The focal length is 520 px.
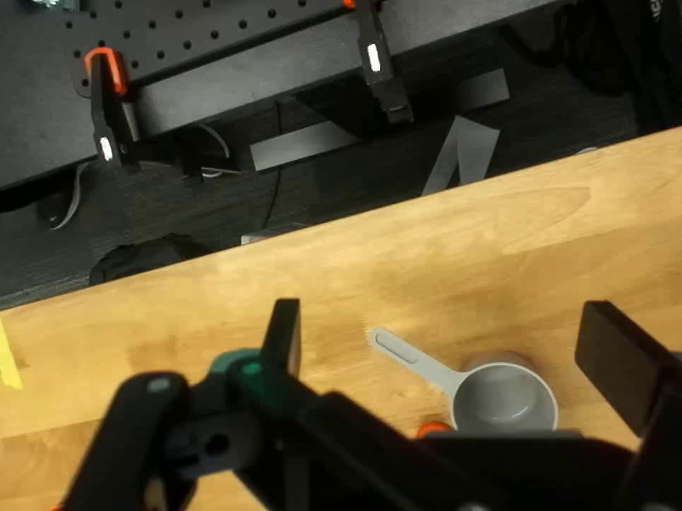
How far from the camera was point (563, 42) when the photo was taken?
114.1cm

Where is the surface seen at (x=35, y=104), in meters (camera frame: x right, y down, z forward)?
(-0.277, -0.137, 0.475)

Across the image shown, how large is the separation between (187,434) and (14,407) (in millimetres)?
643

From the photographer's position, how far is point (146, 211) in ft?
4.673

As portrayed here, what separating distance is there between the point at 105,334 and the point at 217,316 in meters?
0.138

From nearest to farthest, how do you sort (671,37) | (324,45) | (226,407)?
(226,407) → (324,45) → (671,37)

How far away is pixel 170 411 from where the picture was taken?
100 millimetres

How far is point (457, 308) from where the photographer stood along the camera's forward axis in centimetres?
48.9

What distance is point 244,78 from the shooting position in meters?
0.433

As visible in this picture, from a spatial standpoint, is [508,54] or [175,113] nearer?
[175,113]

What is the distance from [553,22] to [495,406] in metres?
0.974

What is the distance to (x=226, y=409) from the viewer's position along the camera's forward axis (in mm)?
112

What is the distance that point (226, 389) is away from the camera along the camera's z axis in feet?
0.369

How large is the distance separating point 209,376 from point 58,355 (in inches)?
22.27

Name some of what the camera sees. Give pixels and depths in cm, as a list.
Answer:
- grey measuring cup (503,397): 48.8 cm

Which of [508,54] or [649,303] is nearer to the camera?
[649,303]

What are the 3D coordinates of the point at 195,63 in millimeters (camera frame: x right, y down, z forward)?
(-120, -159, 433)

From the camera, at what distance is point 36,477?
627 millimetres
